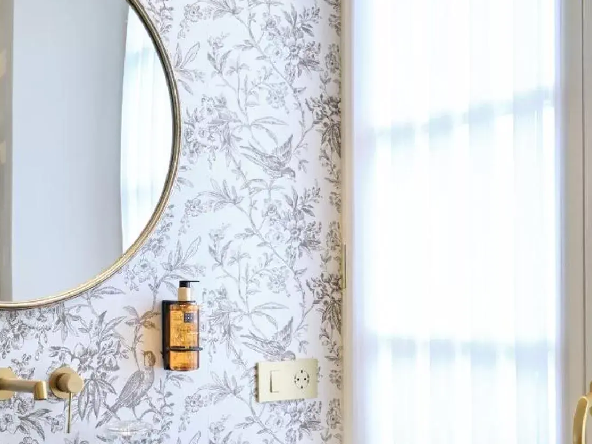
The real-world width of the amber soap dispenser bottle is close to 0.07 metres.
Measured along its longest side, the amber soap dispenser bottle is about 0.19 metres.
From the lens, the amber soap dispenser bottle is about 2.34 metres away.
